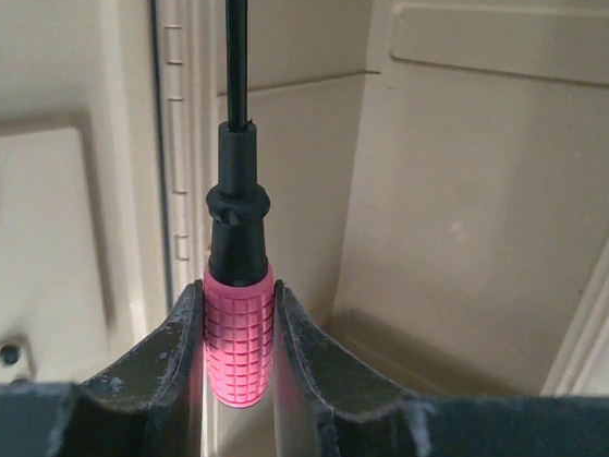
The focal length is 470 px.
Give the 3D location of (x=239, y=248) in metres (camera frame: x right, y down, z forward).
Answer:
(-0.017, 0.005, 0.122)

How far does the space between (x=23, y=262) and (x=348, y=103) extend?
256 mm

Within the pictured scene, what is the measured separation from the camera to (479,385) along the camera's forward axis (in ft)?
1.326

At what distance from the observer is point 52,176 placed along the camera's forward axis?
259 mm

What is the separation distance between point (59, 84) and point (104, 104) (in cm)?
3.0

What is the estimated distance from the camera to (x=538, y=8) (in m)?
0.301

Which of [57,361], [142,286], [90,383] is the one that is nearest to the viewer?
[90,383]

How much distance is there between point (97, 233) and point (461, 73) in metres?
0.271

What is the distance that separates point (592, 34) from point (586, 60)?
0.55 inches

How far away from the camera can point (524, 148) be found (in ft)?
1.083

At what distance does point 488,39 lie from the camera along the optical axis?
12.71 inches

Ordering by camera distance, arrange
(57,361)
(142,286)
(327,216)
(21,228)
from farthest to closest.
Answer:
1. (327,216)
2. (142,286)
3. (57,361)
4. (21,228)

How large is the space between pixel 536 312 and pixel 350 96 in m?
0.209

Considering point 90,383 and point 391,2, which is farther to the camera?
point 391,2

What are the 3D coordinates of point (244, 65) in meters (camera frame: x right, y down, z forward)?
(-0.014, -0.036, 0.105)

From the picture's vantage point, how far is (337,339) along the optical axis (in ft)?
1.605

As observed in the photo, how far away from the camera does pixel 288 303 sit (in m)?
0.120

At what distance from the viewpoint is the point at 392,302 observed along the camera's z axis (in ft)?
1.427

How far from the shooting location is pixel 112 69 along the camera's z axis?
0.269 meters

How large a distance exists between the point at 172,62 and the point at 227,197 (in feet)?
0.581

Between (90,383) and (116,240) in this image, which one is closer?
(90,383)

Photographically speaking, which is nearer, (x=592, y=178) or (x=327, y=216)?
(x=592, y=178)

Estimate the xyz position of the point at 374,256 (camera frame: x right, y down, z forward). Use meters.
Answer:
(0.061, 0.026, 0.432)
